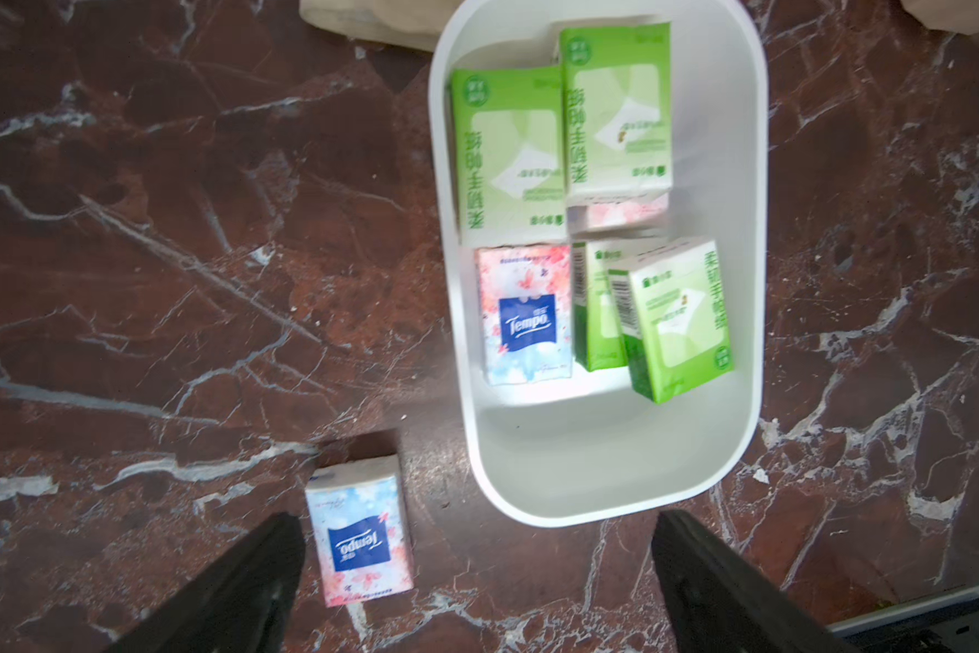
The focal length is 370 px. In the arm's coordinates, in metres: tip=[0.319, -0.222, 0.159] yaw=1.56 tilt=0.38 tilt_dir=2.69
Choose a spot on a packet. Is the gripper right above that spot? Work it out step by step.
Packet: pixel (359, 541)
Spot straight below the gripper: (437, 374)
Offset right in the image ≈ -0.049 m
Offset up in the image ≈ -0.085 m
Image right, in the arm's axes = (cos(yaw), sin(yaw)) = (cos(1.56), sin(1.56)) = (0.011, 1.000)
Image up, in the arm's axes = (-sin(yaw), cos(yaw)) = (-1.000, 0.011)
Move = offset right × image right + offset up × image up = -0.049 × (0.011, 1.000) + (-0.085) × (-1.000, 0.011) = (0.084, -0.050) m
Target = tip + move = (0.319, -0.222) + (0.084, -0.050) = (0.403, -0.272) m
Distance to move = √(0.084² + (-0.050)²) = 0.098 m
Lined up (within 0.02 m)? 0.098 ≥ 0.02, so no
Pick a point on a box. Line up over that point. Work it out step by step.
Box: pixel (596, 478)
Spot straight below the gripper: (437, 374)
Offset right in the image ≈ 0.092 m
Offset up in the image ≈ -0.054 m
Image right, in the arm's axes = (cos(yaw), sin(yaw)) = (cos(1.56), sin(1.56)) = (0.011, 1.000)
Image up, in the arm's axes = (-sin(yaw), cos(yaw)) = (-1.000, 0.011)
Move = offset right × image right + offset up × image up = 0.092 × (0.011, 1.000) + (-0.054) × (-1.000, 0.011) = (0.055, 0.091) m
Target = tip + move = (0.319, -0.222) + (0.055, 0.091) = (0.374, -0.131) m
Distance to move = √(0.055² + 0.091²) = 0.106 m
Lined up already (within 0.02 m)? 0.106 ≥ 0.02, so no
